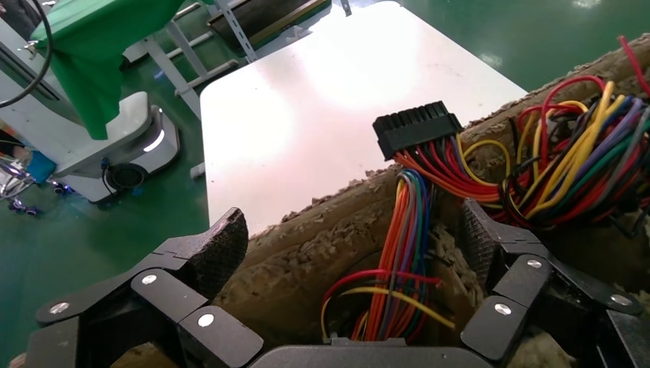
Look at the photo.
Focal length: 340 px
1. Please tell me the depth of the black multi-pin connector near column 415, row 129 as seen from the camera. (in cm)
Roughly 16.3 cm from the viewpoint.
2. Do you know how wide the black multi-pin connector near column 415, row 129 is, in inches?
0.7 in wide.
